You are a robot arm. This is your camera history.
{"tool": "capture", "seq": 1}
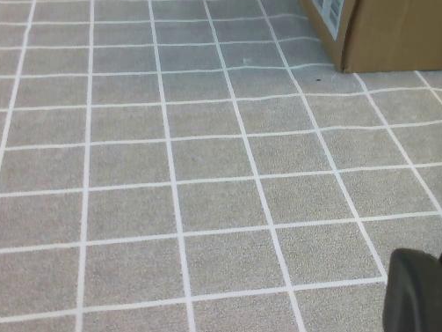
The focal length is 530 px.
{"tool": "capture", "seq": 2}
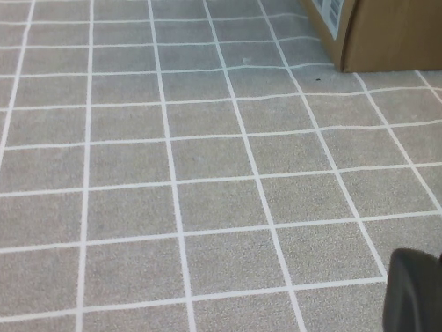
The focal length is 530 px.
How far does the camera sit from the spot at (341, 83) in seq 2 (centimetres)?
Roughly 39.1cm.
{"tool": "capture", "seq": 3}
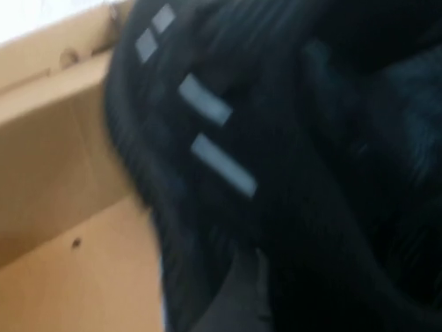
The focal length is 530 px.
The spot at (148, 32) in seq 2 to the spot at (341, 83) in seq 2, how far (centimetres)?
Roughly 15.9cm.
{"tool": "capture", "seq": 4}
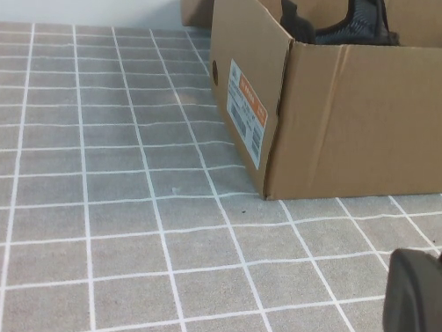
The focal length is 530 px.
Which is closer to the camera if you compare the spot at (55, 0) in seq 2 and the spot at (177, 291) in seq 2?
The spot at (177, 291) in seq 2.
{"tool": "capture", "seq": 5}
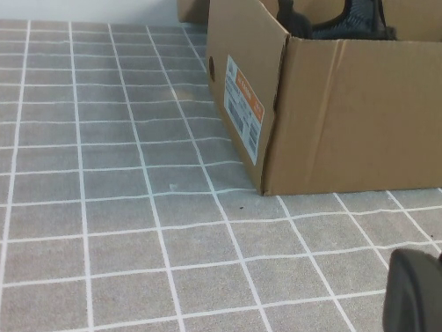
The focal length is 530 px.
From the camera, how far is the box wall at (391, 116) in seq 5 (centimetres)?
Roughly 39.2cm.
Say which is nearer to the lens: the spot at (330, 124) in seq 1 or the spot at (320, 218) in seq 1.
The spot at (320, 218) in seq 1.
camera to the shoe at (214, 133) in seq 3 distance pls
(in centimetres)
Roughly 13.6cm.
